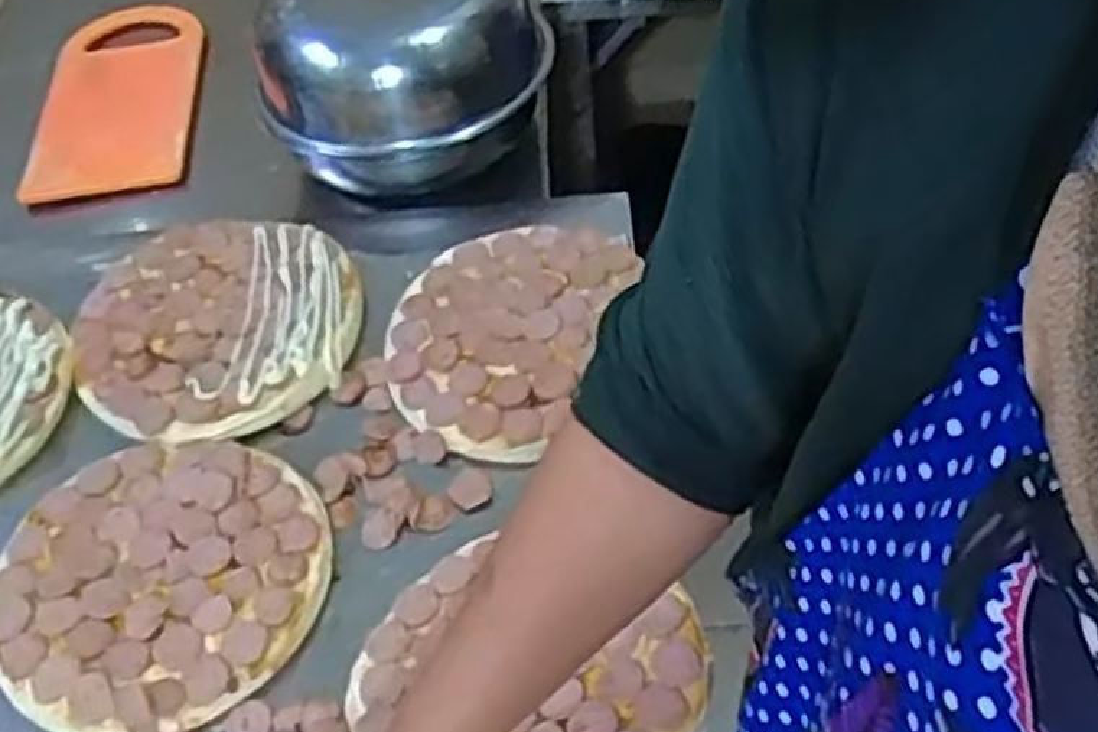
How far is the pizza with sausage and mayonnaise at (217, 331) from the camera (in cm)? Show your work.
Edges: (71, 328), (362, 328)
Actual size ≈ 21.0 cm
Apparent size = 362 - 71 = 291 px
Focal length ≈ 1130 px
Depth = focal length * actual size / apparent size = 1130 * 21.0 / 291 = 81.5 cm
